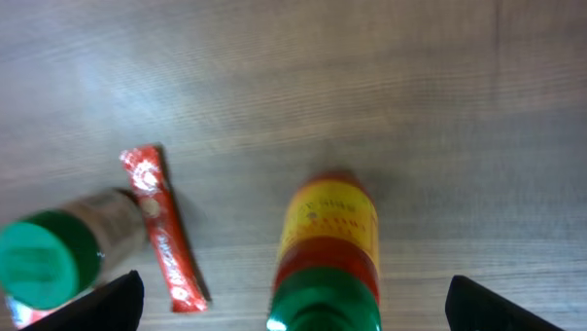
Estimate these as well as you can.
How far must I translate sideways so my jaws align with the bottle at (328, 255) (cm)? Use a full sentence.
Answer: To line the gripper up with the bottle at (328, 255), it needs to move 1.3 cm right.
